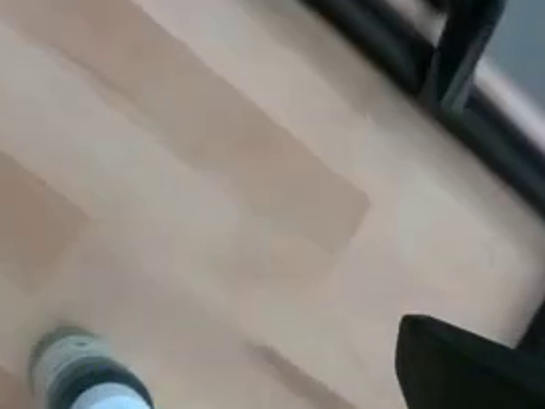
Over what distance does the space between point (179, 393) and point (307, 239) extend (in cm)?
9.5

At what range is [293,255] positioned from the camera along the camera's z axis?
32.0 cm

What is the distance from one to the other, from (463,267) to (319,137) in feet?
0.348

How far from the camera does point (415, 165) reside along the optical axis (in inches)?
13.77

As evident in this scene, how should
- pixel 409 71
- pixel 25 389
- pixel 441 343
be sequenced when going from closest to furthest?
pixel 441 343
pixel 25 389
pixel 409 71

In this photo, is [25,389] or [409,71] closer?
[25,389]

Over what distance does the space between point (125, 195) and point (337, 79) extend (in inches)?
4.70

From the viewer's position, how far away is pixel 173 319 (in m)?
0.293

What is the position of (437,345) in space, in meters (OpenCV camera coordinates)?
(0.025, 0.022, 0.108)

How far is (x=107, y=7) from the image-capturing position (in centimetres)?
28.2

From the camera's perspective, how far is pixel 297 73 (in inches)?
12.66

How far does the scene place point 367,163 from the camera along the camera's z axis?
33.8 cm

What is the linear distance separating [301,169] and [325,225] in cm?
3.0

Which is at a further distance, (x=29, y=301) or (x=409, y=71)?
(x=409, y=71)

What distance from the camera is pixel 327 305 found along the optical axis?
0.327 m

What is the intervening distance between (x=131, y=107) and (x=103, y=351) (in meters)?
0.108

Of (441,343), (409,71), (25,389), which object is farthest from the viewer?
(409,71)

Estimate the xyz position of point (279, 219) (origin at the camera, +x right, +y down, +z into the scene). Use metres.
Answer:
(0.002, 0.007, 0.316)

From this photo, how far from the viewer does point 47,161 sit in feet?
0.882

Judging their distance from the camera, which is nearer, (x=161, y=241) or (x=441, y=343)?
(x=441, y=343)

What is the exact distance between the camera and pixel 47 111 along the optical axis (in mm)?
269

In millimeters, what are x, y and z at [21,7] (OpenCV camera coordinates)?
(-106, -84, 265)

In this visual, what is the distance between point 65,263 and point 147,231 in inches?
1.55
